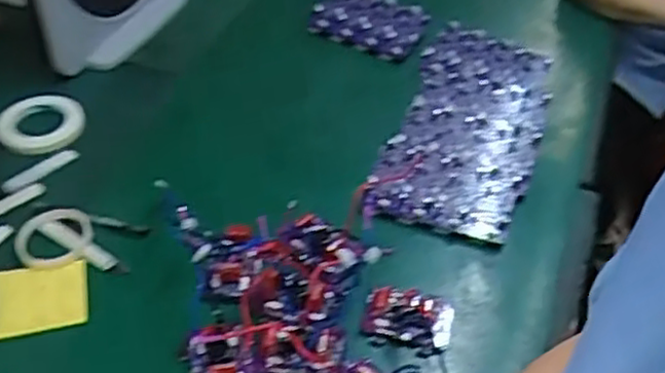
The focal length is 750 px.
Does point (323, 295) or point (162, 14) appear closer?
point (323, 295)

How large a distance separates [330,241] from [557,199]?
0.32 metres

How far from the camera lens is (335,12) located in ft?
4.36

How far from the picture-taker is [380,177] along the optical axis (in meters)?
1.01

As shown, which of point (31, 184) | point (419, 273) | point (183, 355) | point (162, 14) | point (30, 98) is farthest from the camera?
point (162, 14)

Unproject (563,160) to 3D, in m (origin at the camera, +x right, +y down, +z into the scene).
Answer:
(0.320, -0.035, 1.051)

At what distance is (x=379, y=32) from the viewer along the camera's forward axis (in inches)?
51.07

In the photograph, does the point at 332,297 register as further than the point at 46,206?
No

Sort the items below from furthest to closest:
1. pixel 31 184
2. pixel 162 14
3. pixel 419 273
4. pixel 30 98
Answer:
1. pixel 162 14
2. pixel 30 98
3. pixel 31 184
4. pixel 419 273

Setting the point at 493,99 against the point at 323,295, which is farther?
the point at 493,99

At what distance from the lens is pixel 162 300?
87.8 centimetres

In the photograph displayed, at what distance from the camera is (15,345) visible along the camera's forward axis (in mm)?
839

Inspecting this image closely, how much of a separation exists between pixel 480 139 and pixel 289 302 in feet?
1.26

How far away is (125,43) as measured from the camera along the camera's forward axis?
1320 millimetres

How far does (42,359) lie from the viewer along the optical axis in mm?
827

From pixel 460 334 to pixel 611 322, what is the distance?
0.55 m

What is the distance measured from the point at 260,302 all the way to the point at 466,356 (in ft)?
0.79

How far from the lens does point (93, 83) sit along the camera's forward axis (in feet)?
3.94

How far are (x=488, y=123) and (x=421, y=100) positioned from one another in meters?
0.10

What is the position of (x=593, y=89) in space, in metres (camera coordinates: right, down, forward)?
(0.416, -0.154, 1.210)

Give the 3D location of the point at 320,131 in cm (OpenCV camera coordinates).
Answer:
(-2.1, -9.3, 126.3)

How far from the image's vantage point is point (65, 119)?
109.9 centimetres

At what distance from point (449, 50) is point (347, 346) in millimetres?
580
